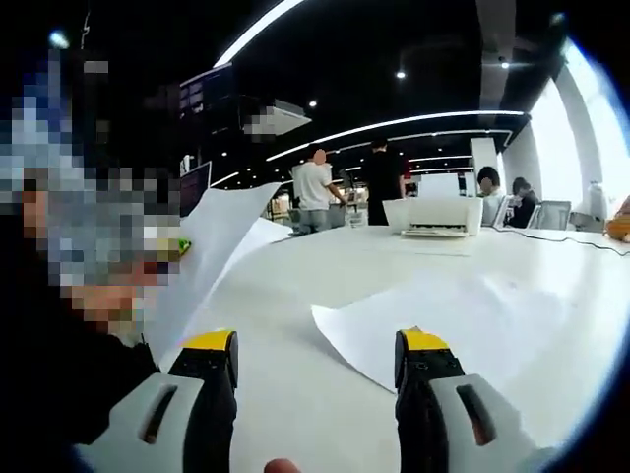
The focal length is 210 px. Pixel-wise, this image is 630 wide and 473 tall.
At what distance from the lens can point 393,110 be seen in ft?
10.97

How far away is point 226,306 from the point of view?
1.005ft

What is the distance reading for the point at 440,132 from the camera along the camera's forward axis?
4.01 m

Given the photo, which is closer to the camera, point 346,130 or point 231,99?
point 231,99

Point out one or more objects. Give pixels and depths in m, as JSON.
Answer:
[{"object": "white table", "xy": [325, 261], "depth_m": 0.536}, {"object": "loose sheet", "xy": [443, 315], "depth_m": 0.210}]

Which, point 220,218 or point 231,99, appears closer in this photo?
point 220,218

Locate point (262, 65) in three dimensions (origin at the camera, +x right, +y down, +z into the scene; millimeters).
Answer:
(-705, -2318, 1965)

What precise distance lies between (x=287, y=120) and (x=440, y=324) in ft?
12.15

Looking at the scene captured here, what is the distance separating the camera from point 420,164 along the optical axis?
203.02 inches

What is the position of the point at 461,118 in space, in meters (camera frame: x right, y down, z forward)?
(3.227, -2.689, 3.161)

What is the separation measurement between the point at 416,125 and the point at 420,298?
5.09m

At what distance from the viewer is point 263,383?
14.5cm

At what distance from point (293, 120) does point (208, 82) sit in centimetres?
287.1

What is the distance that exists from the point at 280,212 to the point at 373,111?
3165 millimetres

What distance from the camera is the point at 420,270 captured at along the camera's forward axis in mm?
380

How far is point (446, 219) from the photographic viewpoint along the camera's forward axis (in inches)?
28.02

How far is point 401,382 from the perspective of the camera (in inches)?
2.70

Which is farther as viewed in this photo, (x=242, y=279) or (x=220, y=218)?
(x=242, y=279)
